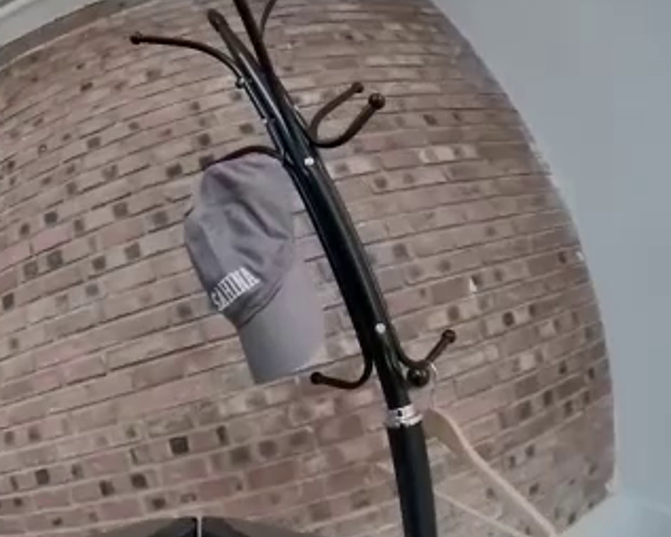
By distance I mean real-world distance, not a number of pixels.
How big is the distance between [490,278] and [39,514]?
1339 mm

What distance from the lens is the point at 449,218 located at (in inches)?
36.19

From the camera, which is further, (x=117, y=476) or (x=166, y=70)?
(x=166, y=70)

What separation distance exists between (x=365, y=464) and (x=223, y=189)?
647mm

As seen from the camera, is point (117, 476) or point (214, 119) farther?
point (214, 119)

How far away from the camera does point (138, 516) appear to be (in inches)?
18.86

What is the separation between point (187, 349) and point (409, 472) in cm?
50.0

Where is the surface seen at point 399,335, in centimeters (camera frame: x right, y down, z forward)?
(15.3, 15.1, 78.2)

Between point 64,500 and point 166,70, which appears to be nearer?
point 64,500

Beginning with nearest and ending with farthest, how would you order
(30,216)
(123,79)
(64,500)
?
1. (64,500)
2. (30,216)
3. (123,79)

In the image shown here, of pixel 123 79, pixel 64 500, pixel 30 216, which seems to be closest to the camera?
pixel 64 500

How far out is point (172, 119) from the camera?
792 millimetres

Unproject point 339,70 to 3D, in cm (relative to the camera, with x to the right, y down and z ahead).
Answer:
(4.7, -59.7, 98.4)

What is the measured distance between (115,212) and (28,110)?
1.784ft

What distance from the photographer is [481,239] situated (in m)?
0.933

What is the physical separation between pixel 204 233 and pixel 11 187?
787 millimetres

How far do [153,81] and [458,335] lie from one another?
107.7cm

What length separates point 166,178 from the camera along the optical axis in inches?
28.95

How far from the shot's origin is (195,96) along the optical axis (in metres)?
0.833

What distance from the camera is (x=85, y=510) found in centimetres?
43.8

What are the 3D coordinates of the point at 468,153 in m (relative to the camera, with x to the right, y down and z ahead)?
(0.404, -0.344, 1.017)

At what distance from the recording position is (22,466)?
41.2 centimetres

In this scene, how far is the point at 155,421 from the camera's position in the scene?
0.561 m
